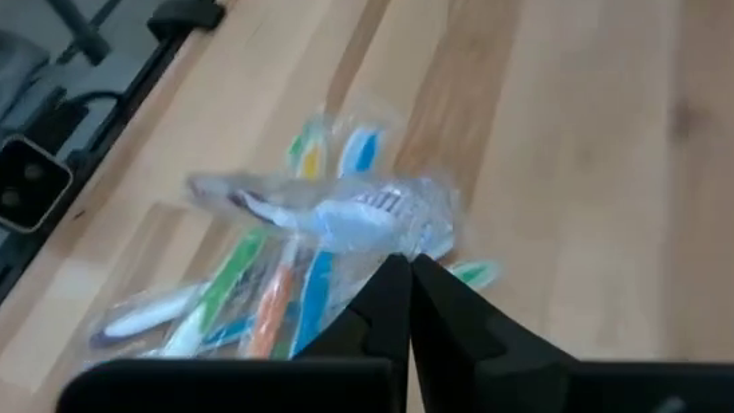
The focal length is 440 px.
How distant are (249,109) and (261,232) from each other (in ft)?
0.299

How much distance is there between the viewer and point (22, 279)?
24.6 centimetres

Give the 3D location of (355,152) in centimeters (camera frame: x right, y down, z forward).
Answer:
(-0.6, -3.0, 24.4)

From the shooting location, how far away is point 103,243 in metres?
0.248

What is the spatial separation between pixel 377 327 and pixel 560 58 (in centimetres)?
24.2

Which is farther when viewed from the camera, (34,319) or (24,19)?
(24,19)

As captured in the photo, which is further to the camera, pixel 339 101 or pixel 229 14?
pixel 229 14

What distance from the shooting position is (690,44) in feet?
0.794

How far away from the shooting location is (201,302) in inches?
8.33

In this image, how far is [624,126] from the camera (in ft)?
0.741

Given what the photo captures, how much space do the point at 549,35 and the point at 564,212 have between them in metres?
0.121

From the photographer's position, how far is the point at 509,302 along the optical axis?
19.5cm

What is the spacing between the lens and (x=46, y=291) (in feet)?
0.786

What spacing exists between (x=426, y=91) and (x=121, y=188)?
195 mm

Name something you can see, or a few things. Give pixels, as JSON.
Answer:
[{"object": "clear wrapper", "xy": [391, 238]}]

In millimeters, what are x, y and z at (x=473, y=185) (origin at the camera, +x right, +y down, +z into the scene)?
(55, -11, 225)

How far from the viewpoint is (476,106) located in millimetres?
248

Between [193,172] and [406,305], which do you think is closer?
[406,305]
